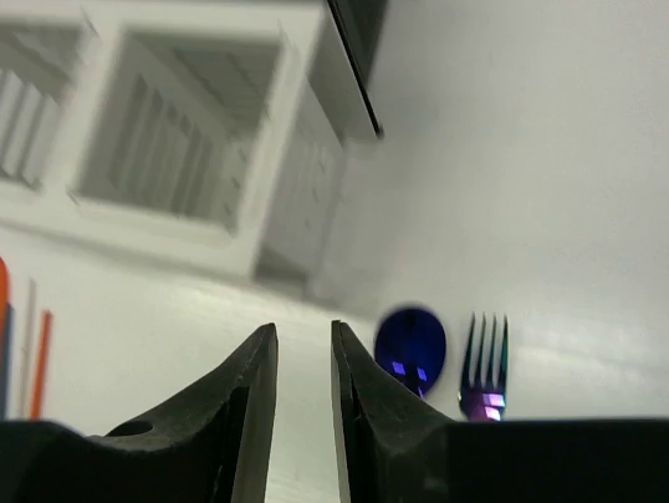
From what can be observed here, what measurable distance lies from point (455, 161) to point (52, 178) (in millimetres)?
205

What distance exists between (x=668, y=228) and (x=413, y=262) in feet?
0.423

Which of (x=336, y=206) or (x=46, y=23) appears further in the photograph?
(x=336, y=206)

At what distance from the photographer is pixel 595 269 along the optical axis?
0.840 ft

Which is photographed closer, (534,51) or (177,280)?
(534,51)

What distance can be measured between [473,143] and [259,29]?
0.146 metres

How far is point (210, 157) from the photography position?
0.283m

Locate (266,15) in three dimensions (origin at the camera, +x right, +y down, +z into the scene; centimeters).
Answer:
(-2.5, -8.7, 18.3)

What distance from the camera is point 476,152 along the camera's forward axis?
28.3 centimetres

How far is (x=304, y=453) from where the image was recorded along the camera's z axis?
0.274 m

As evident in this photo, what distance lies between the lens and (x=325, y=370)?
28.0cm

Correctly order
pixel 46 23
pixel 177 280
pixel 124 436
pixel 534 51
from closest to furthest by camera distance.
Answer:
1. pixel 124 436
2. pixel 46 23
3. pixel 534 51
4. pixel 177 280

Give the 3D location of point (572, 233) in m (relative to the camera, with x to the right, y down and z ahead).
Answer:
(0.126, -0.009, 0.262)

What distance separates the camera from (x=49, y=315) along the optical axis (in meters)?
0.334

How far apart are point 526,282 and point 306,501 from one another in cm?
17.1

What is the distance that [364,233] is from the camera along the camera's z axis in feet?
0.950

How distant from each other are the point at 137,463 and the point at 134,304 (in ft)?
0.980

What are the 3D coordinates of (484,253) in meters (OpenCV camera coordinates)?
(0.082, 0.001, 0.271)

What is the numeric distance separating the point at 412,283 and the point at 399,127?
0.094m

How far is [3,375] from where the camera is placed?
13.14 inches

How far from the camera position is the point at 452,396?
260mm

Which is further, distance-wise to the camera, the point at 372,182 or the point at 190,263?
the point at 372,182

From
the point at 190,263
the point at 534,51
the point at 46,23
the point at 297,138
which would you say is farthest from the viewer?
the point at 534,51
